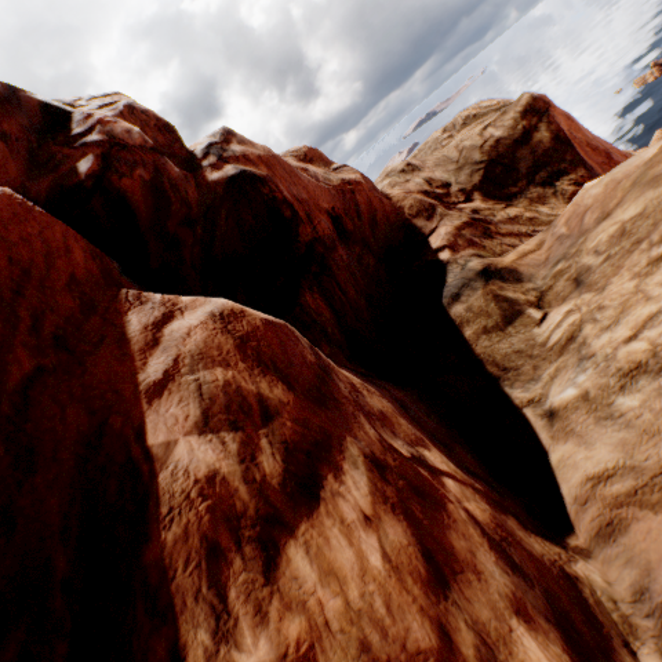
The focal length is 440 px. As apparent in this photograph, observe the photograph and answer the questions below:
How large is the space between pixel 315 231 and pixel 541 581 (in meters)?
8.13

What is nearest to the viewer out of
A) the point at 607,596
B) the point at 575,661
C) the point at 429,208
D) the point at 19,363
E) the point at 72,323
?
the point at 575,661

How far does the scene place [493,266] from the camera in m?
10.3

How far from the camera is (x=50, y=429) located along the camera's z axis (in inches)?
148

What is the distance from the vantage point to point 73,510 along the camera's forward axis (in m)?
3.28

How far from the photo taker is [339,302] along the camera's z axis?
9698 millimetres

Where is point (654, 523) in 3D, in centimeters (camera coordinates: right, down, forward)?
(322, 191, 485)

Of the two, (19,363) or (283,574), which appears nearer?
(283,574)

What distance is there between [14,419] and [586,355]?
713cm

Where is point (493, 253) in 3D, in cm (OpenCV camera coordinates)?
(426, -211, 1192)

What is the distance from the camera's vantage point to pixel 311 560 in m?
3.12

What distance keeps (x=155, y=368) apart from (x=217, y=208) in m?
5.34

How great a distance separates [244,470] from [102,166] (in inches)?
244

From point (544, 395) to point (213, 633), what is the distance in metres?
6.19

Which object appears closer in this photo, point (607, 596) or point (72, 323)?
point (72, 323)

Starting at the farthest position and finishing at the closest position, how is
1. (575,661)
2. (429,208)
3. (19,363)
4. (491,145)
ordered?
1. (491,145)
2. (429,208)
3. (19,363)
4. (575,661)

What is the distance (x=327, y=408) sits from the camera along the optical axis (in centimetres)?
474

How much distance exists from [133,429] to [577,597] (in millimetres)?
4445

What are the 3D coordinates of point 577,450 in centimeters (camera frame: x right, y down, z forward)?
(317, 152, 612)

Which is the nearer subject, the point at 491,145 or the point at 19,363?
the point at 19,363

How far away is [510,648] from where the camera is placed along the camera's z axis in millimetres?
3312

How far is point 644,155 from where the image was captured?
27.8 ft

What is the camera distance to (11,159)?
650 cm
